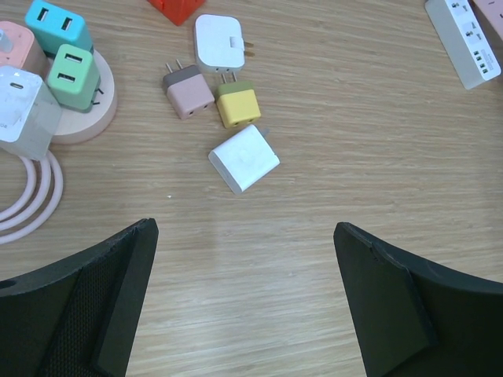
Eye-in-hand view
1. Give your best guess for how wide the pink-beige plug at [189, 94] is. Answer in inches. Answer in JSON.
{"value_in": 1.7}
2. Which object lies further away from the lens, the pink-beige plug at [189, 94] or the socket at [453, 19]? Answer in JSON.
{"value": "socket"}
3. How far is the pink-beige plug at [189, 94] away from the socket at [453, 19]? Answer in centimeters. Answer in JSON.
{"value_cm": 43.0}
